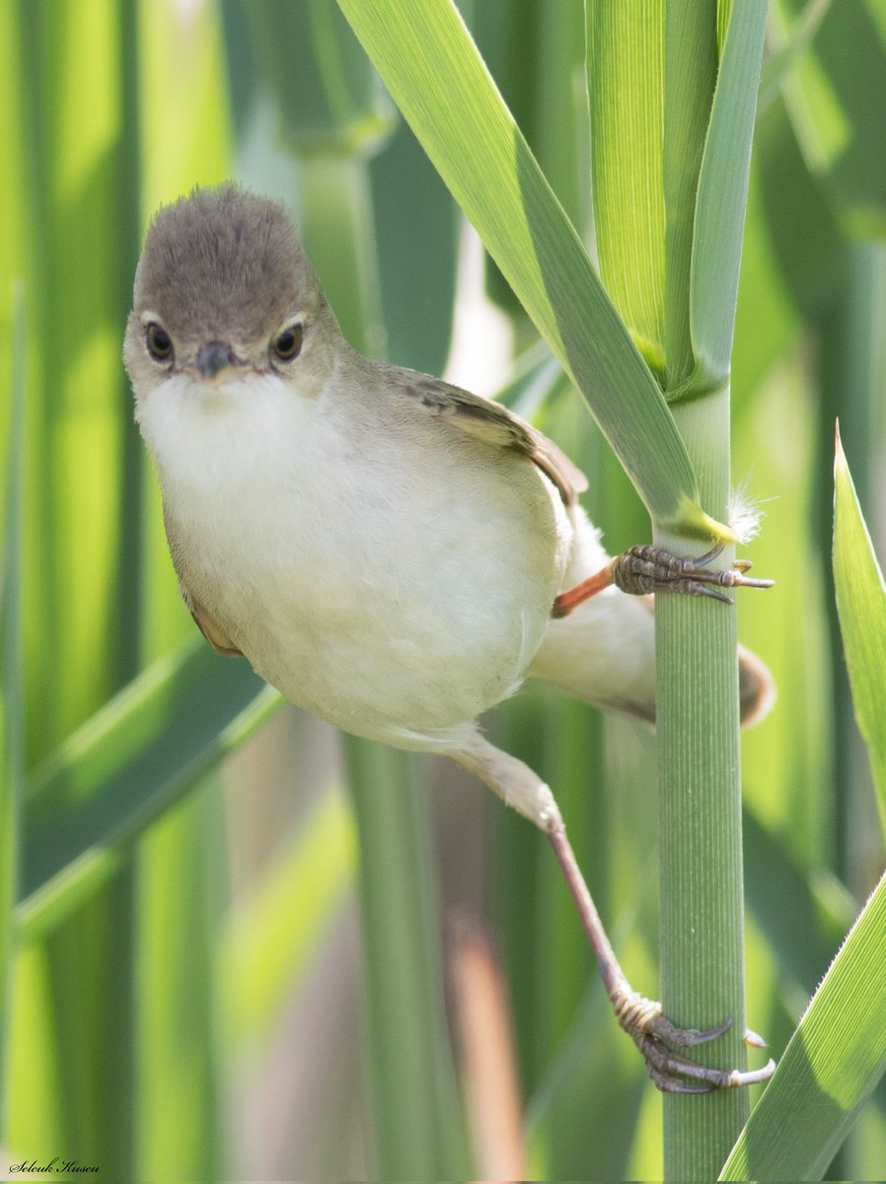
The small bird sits 19 centimetres from the camera.
